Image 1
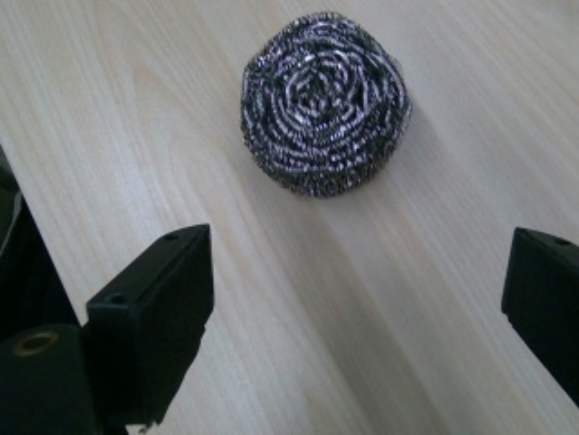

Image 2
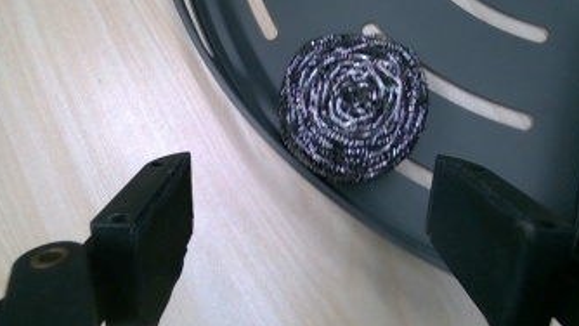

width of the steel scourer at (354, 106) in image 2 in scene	2.2 inches.
